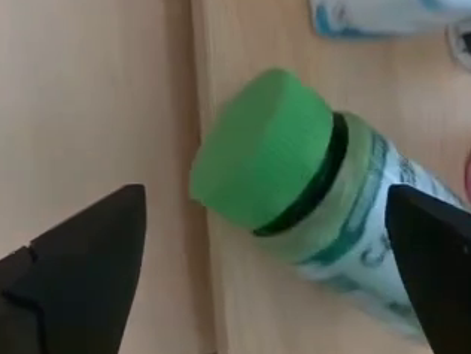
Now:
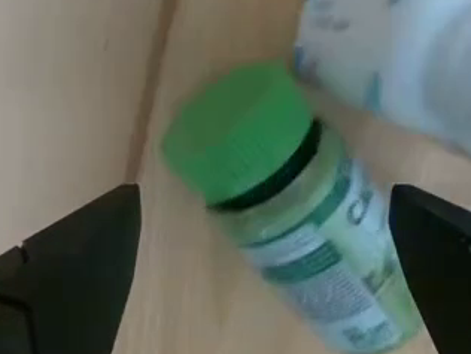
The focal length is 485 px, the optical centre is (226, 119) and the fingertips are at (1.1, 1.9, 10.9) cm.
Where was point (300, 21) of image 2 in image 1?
out of view
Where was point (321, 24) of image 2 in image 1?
out of view
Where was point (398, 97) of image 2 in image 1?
out of view
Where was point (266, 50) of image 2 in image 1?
[289, 34]
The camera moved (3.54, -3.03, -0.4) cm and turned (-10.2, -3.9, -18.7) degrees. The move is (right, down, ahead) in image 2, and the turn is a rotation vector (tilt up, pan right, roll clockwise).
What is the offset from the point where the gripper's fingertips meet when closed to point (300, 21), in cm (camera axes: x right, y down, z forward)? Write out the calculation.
In image 1: out of view, so can't triangulate
Depth ≈ 16.7 cm
Right of the camera = (x - centre x) × depth / focal length = (300 - 226) × 16.7 / 485 = 2.5 cm
Down from the camera = (y - centre y) × depth / focal length = (21 - 119) × 16.7 / 485 = -3.4 cm
Offset = (right, down, depth) - fingertips = (2.5, -3.4, 16.7) - (1.1, 1.9, 10.9) = (1.4, -5.3, 5.8) cm
Would closing now pinch that exact spot? no
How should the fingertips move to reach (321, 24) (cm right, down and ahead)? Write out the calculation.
In image 1: out of view, so can't triangulate
Depth ≈ 15.0 cm
Right of the camera = (x - centre x) × depth / focal length = (321 - 226) × 15.0 / 485 = 2.9 cm
Down from the camera = (y - centre y) × depth / focal length = (24 - 119) × 15.0 / 485 = -2.9 cm
Offset = (right, down, depth) - fingertips = (2.9, -2.9, 15.0) - (1.1, 1.9, 10.9) = (1.8, -4.8, 4.1) cm
Would closing now pinch that exact spot? no
